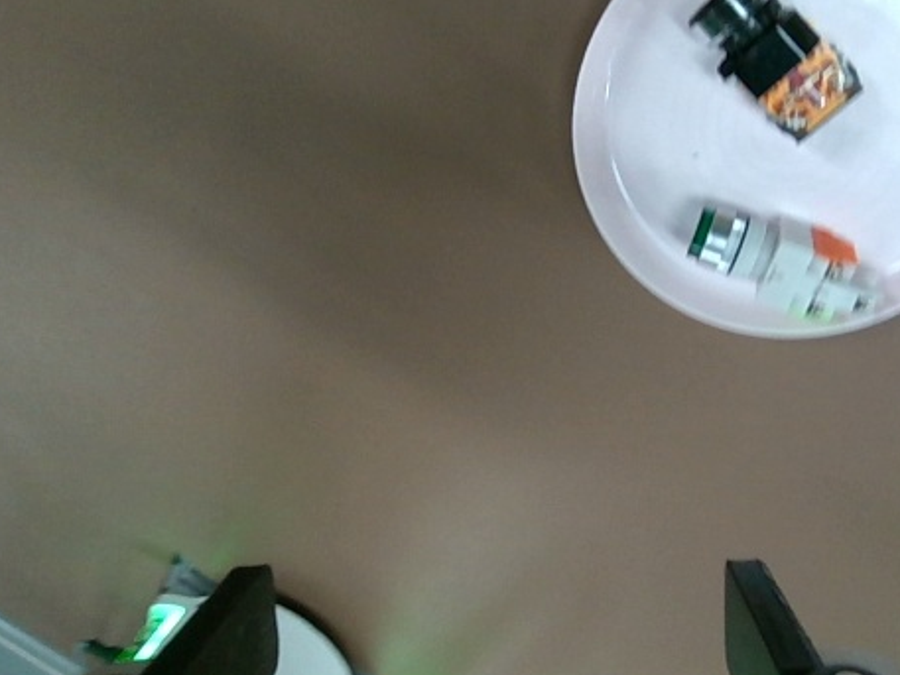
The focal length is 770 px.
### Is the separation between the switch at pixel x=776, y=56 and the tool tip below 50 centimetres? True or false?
True.

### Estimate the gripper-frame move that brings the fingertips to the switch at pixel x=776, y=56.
Right by 9.9 centimetres; up by 13.7 centimetres; forward by 14.2 centimetres.

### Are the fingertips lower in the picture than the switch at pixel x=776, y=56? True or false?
True.

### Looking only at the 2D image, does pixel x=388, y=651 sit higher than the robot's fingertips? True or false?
False.

